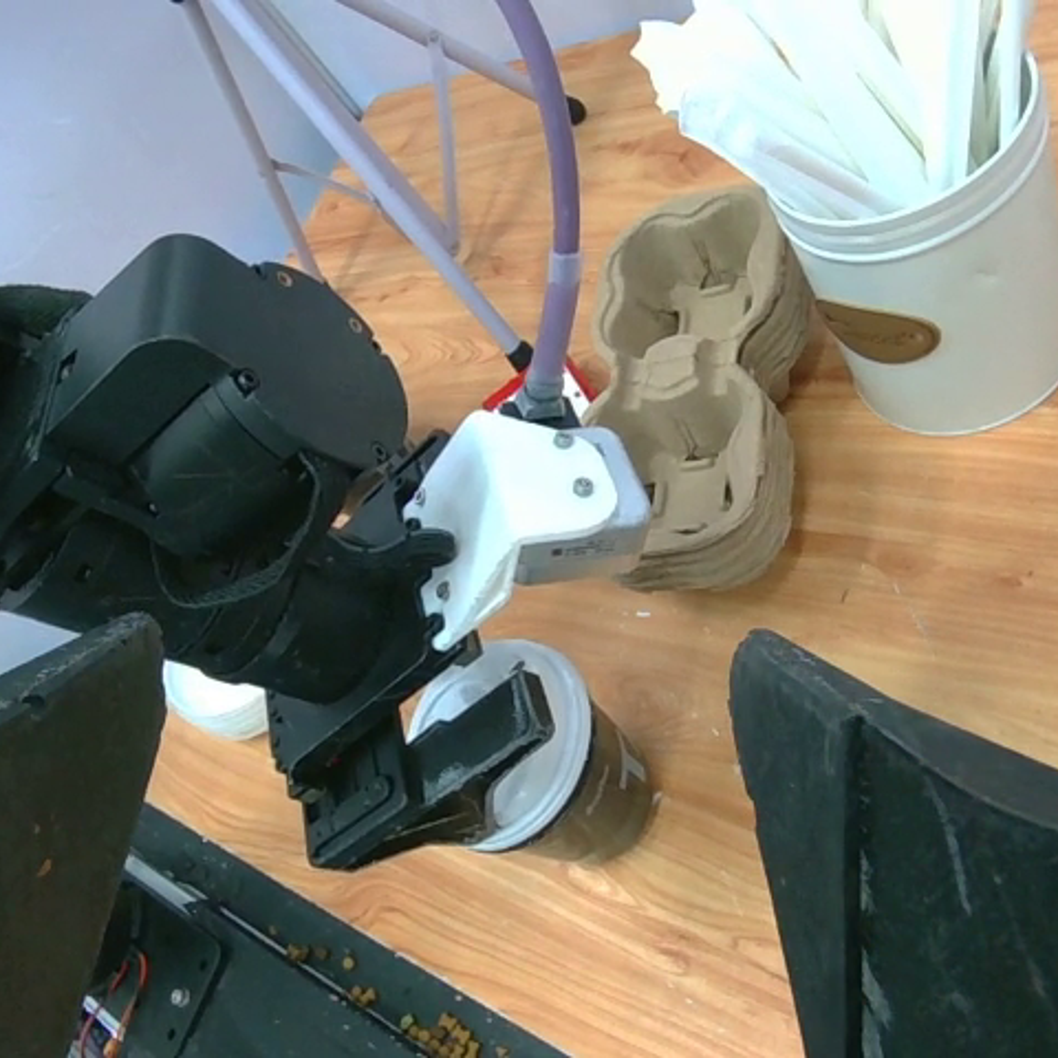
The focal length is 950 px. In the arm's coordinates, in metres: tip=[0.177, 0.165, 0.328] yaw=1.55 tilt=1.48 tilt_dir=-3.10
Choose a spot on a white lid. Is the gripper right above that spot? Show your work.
White lid: pixel (534, 792)
Spot straight below the gripper: (903, 943)
Error right in the picture ~ -0.104 m
Error up in the picture ~ 0.050 m
Picture right, in the arm's axes = (cos(yaw), sin(yaw)) = (cos(1.55), sin(1.55)) = (0.021, 1.000)
Picture up, in the arm's axes = (-sin(yaw), cos(yaw)) = (-1.000, 0.021)
Move = error right * picture right + error up * picture up = -0.104 * (0.021, 1.000) + 0.050 * (-1.000, 0.021) = (-0.052, -0.103) m
Target = tip + move = (0.177, 0.165) + (-0.052, -0.103) = (0.125, 0.062) m
Distance to move = sqrt((-0.052)**2 + (-0.103)**2) = 0.115 m
Lined up (within 0.02 m)? 0.115 >= 0.02, so no
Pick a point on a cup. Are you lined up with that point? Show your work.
Cup: pixel (942, 285)
Spot straight below the gripper: (903, 943)
Error right in the picture ~ 0.090 m
Error up in the picture ~ 0.220 m
Picture right, in the arm's axes = (cos(yaw), sin(yaw)) = (cos(1.55), sin(1.55)) = (0.021, 1.000)
Picture up, in the arm's axes = (-sin(yaw), cos(yaw)) = (-1.000, 0.021)
Move = error right * picture right + error up * picture up = 0.090 * (0.021, 1.000) + 0.220 * (-1.000, 0.021) = (-0.218, 0.095) m
Target = tip + move = (0.177, 0.165) + (-0.218, 0.095) = (-0.041, 0.260) m
Distance to move = sqrt((-0.218)**2 + 0.095**2) = 0.238 m
Lined up (within 0.02 m)? 0.238 >= 0.02, so no
